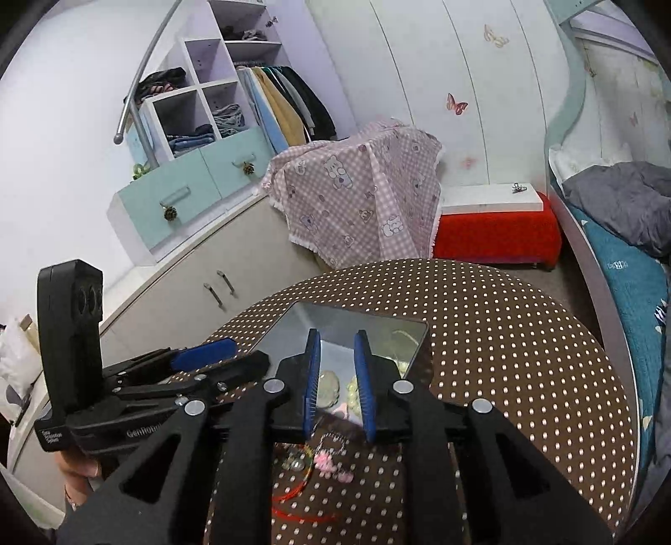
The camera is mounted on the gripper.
How far from the pink charm at column 325, row 459 is the tin at column 361, row 315 (inches)?
5.0 inches
How far do you reckon the spot at pixel column 394, row 473 is from the spot at pixel column 353, row 252 (inches)?
36.0 inches
in the picture how much farther away the spot at pixel column 465, row 180 is than the spot at pixel column 394, row 473
Report lengths in inches.
45.3 inches
